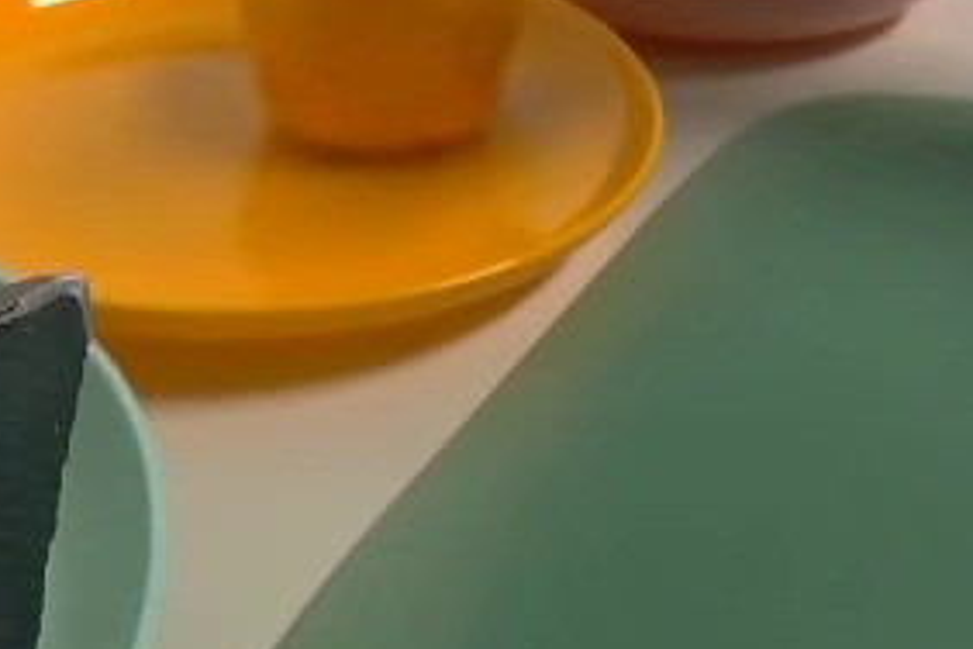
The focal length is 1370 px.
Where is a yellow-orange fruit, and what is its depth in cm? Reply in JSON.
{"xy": [384, 15], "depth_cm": 30.9}
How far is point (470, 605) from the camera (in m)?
0.207
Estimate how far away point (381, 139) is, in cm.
32.4
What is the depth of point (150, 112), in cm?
34.2
